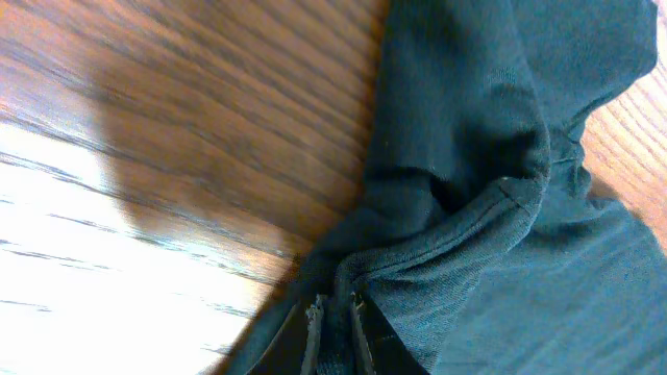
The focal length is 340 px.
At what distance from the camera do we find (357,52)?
0.10 m

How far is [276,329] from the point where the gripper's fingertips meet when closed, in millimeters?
30

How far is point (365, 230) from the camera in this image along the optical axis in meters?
0.11

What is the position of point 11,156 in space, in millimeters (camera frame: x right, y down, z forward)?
(-70, -7, 73)

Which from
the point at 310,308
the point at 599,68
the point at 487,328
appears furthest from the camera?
the point at 487,328

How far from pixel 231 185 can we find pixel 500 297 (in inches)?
5.44

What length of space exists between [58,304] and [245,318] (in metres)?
0.05

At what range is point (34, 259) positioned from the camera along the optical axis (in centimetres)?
8.1

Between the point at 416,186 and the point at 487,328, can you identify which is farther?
the point at 487,328

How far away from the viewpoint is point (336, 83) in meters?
0.10

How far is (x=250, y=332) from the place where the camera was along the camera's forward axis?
11.3 cm

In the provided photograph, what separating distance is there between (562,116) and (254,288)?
13.4 centimetres

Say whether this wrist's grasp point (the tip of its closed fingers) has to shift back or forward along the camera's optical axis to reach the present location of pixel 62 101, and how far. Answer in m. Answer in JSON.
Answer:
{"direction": "back", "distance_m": 0.022}

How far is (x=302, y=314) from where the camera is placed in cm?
7.6

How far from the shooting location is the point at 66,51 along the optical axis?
0.231 ft

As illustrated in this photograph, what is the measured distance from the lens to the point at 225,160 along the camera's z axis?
91 millimetres

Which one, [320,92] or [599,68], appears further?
[599,68]

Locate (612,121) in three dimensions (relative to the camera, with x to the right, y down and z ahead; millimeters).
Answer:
(128, -31, 155)

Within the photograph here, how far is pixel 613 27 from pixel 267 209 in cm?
14.7

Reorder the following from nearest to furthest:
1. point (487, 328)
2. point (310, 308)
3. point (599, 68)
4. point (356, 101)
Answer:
point (310, 308) → point (356, 101) → point (599, 68) → point (487, 328)

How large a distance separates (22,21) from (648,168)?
0.26 metres

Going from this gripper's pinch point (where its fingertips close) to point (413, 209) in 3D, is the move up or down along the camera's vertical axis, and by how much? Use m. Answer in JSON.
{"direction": "up", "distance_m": 0.027}

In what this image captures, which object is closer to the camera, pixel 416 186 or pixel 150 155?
pixel 150 155

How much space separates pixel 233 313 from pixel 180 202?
4.1 centimetres

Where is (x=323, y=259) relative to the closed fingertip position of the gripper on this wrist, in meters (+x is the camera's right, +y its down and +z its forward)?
(-0.003, -0.011, 0.014)

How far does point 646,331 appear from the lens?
253 millimetres

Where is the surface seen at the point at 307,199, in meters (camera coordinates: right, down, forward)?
(-0.009, 0.003, 0.105)
